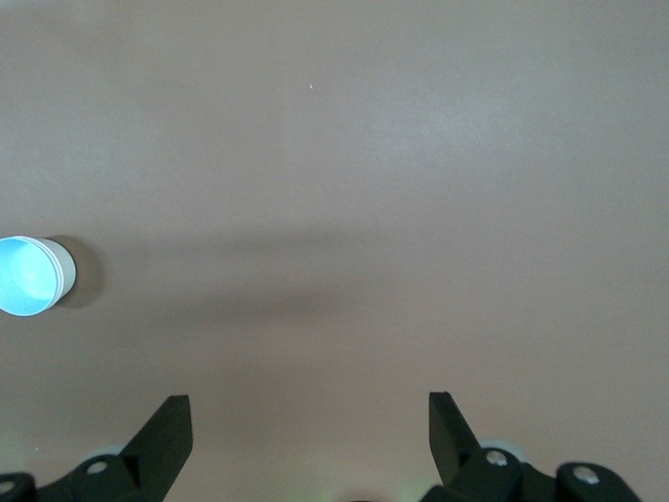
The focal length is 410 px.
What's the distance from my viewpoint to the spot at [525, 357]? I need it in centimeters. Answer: 62.2
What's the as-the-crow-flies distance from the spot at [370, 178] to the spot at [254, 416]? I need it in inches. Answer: 17.2
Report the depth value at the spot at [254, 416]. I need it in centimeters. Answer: 67.8
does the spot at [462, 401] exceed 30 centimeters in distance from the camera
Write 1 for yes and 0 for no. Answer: 1
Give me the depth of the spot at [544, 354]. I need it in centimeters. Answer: 61.8
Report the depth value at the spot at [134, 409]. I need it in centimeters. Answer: 69.5
